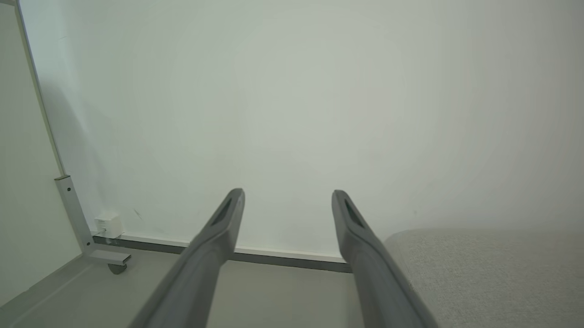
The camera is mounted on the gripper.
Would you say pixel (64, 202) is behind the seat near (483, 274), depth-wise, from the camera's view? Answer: yes
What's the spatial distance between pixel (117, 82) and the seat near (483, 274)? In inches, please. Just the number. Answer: 41.8
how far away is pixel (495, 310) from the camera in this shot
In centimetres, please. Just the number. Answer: 26.2
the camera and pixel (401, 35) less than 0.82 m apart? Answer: yes
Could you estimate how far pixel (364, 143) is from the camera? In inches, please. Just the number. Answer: 25.5
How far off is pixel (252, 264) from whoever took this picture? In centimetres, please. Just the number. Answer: 86.4
